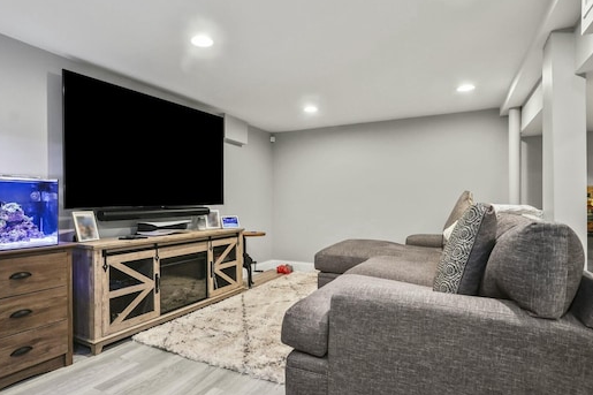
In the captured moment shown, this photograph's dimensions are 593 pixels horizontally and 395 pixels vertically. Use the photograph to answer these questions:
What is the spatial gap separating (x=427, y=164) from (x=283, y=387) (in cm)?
354

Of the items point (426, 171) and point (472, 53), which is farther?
point (426, 171)

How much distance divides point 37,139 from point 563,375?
3.20 metres

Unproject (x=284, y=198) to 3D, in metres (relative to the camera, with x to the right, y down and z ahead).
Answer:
(-0.20, 0.02, 5.40)

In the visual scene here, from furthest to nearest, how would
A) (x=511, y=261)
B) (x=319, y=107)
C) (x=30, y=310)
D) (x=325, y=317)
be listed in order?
(x=319, y=107) → (x=30, y=310) → (x=325, y=317) → (x=511, y=261)

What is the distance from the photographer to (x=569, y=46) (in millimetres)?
2094

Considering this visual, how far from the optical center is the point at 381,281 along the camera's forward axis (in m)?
1.71

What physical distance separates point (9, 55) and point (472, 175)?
15.6 ft

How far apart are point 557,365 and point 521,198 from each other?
3247 millimetres

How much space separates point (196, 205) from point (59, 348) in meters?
1.91

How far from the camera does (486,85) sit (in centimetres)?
338

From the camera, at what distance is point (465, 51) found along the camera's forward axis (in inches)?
102

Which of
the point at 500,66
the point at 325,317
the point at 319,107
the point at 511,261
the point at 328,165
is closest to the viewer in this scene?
the point at 511,261

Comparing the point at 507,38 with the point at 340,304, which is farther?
the point at 507,38

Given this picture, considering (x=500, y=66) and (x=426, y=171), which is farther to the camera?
(x=426, y=171)

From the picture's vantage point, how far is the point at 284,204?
17.7ft

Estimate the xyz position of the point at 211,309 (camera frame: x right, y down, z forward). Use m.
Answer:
(-0.81, 1.05, 3.08)

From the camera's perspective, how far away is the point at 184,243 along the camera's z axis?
2992 millimetres

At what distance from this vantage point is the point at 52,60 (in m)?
2.44

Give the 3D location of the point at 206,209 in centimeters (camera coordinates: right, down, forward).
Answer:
(-105, 13, 378)

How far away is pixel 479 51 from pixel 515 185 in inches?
76.6

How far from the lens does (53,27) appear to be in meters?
2.06

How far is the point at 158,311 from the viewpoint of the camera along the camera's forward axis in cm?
269
